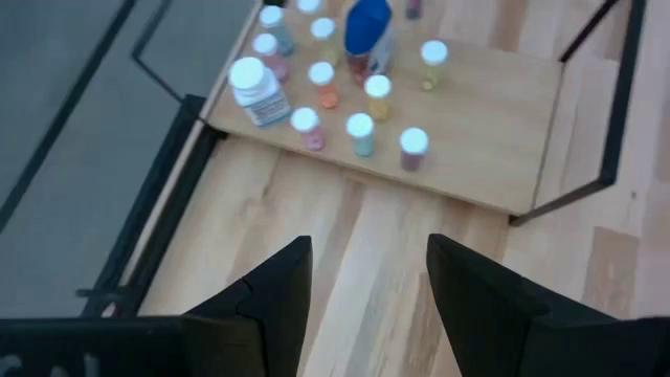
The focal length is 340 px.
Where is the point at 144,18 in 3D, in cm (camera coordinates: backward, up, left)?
(-169.8, 87.9, 97.8)

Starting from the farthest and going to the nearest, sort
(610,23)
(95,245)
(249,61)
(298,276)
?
1. (95,245)
2. (610,23)
3. (249,61)
4. (298,276)

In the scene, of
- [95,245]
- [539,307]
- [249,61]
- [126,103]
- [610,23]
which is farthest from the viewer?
[126,103]

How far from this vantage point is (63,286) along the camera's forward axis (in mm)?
1355

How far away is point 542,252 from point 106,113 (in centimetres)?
181.6

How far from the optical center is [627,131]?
1.351ft

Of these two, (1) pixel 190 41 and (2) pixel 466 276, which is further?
(1) pixel 190 41

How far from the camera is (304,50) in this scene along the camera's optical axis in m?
0.45

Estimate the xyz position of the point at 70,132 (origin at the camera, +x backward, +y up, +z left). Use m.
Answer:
(-1.558, 0.277, 1.243)

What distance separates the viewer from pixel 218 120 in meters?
0.44

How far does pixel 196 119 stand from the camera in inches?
19.56

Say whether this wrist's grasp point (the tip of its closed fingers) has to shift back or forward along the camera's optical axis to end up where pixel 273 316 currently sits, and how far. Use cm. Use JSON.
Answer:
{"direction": "back", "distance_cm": 4.4}

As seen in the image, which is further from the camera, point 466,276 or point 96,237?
point 96,237

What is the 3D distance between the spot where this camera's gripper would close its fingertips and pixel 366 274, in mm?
306

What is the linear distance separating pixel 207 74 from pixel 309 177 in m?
1.30

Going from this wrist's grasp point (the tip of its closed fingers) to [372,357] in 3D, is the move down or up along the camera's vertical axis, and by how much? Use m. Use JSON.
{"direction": "down", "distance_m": 0.166}

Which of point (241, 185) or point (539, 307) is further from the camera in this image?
point (241, 185)

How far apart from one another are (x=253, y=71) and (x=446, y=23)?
0.30m

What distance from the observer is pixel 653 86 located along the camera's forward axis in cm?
42.4

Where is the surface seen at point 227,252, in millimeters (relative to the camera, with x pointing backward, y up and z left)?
(-434, -78, 142)

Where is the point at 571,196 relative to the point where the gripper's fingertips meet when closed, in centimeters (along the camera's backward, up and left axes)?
(-15.7, 1.6, -17.5)

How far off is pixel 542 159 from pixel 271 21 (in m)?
0.35

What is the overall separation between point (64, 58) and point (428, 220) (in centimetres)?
209.2

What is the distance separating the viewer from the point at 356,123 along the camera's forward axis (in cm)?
34.5

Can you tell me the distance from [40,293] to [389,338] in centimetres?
161.9

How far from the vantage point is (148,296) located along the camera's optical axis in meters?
0.43

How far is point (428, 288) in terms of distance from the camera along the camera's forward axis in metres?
0.39
